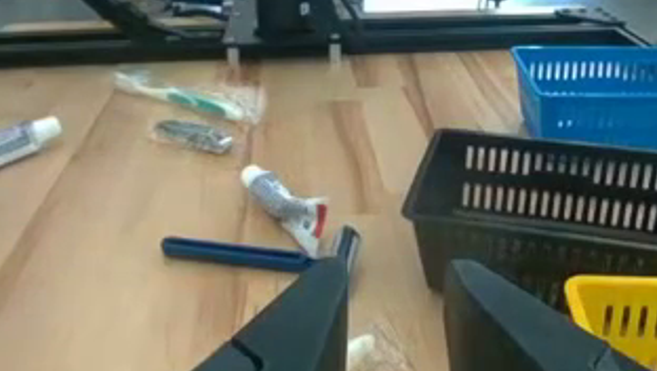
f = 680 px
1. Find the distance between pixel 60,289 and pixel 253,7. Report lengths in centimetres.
50.6 cm
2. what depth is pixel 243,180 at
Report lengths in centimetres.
48.3 cm
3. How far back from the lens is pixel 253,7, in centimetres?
80.3 cm
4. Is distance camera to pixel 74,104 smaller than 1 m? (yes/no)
yes
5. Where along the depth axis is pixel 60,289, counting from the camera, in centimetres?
37.6 cm
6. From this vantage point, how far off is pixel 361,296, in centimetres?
36.6 cm
